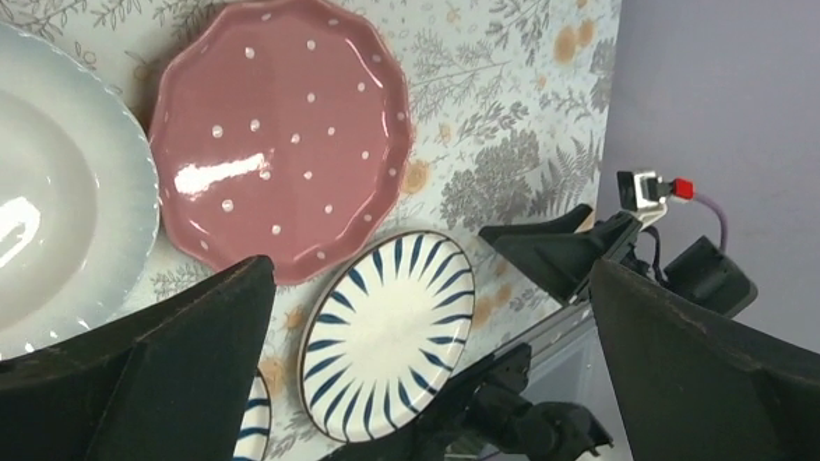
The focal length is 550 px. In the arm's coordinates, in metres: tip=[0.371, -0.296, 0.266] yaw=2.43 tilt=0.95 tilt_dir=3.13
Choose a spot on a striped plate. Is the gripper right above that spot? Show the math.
Striped plate: at (249, 450)
Spot straight below the gripper: (144, 151)
Gap right in the picture ≈ 0.050 m
Gap up in the picture ≈ -0.248 m
Picture right, in the arm's axes = (cos(yaw), sin(yaw)) = (cos(2.43), sin(2.43)) = (-0.757, 0.653)
Picture up, in the arm's axes = (-sin(yaw), cos(yaw)) = (-0.653, -0.757)
Move = gap right × picture right + gap up × picture up = 0.050 × (-0.757, 0.653) + (-0.248) × (-0.653, -0.757) = (0.124, 0.220) m
Goal = tip + move = (0.371, -0.296) + (0.124, 0.220) = (0.495, -0.076) m
Length of the move = √(0.124² + 0.220²) = 0.253 m
Lined up (within 0.02 m)? 0.253 ≥ 0.02, so no
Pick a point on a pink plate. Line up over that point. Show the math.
Pink plate: at (281, 138)
Spot straight below the gripper: (144, 151)
Gap right in the picture ≈ 0.096 m
Gap up in the picture ≈ -0.011 m (measured parallel to the ground, though from here the point appears above the landing spot)
Picture right, in the arm's axes = (cos(yaw), sin(yaw)) = (cos(2.43), sin(2.43)) = (-0.757, 0.653)
Picture up, in the arm's axes = (-sin(yaw), cos(yaw)) = (-0.653, -0.757)
Move = gap right × picture right + gap up × picture up = 0.096 × (-0.757, 0.653) + (-0.011) × (-0.653, -0.757) = (-0.065, 0.071) m
Goal = tip + move = (0.371, -0.296) + (-0.065, 0.071) = (0.306, -0.225) m
Length of the move = √((-0.065)² + 0.071²) = 0.096 m
Lined up already (within 0.02 m)? 0.096 ≥ 0.02, so no
